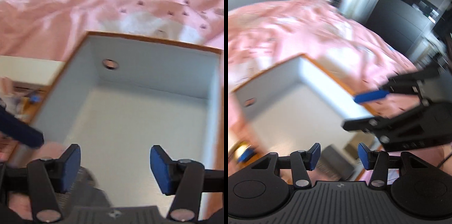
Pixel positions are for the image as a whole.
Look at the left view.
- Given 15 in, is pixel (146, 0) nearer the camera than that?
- no
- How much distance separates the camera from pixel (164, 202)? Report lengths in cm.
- approximately 29 cm
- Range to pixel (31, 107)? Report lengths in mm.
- approximately 344 mm
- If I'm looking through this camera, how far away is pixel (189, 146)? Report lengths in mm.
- approximately 339 mm
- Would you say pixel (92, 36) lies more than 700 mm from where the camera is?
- no
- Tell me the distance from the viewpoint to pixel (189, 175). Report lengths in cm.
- approximately 8 cm
